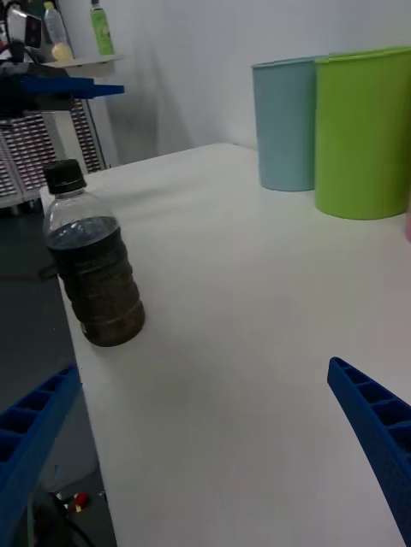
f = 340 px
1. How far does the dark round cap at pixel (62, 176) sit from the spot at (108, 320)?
13.9 centimetres
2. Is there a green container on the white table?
Yes, there is.
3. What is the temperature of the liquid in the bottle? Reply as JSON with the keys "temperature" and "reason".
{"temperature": null, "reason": "A photo can't show how warm or cold the liquid is."}
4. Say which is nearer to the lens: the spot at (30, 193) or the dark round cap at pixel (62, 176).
The dark round cap at pixel (62, 176)
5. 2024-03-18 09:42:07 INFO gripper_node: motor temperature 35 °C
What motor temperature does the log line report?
35 °C
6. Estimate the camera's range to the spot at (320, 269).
41.6 centimetres
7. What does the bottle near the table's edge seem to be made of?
Clear plastic
